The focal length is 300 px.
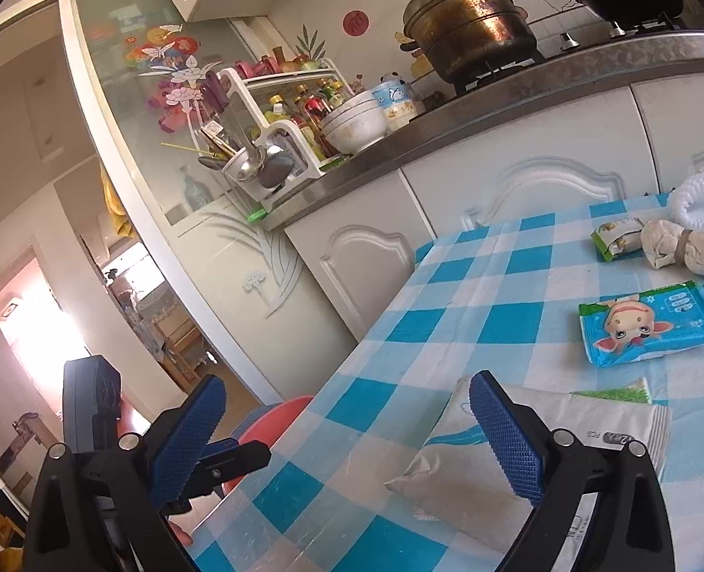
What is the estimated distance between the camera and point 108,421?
0.463 feet

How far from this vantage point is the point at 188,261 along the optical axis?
0.70 metres

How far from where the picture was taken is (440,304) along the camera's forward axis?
1.126ft

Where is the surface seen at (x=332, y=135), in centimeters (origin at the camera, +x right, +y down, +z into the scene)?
(-3.7, -29.0, 53.2)

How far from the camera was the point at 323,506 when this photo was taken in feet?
0.59

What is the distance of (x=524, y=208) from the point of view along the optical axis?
0.40m

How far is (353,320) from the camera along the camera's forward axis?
85.4 centimetres

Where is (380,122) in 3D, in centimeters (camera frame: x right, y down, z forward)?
(5.6, -31.5, 52.2)

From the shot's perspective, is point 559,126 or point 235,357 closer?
point 559,126

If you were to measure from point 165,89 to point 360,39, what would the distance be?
67.1 centimetres

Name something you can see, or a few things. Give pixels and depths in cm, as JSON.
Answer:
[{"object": "white tissue pack", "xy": [561, 410], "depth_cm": 12.0}]

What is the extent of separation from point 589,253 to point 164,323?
272.3 centimetres

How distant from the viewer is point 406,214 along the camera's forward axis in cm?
54.5

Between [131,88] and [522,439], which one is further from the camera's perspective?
[131,88]

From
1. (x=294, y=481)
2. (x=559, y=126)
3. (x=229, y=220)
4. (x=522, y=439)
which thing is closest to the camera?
(x=522, y=439)

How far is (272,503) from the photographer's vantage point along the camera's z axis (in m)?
0.20

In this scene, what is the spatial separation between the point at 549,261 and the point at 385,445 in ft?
0.85

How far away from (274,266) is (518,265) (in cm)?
68.5
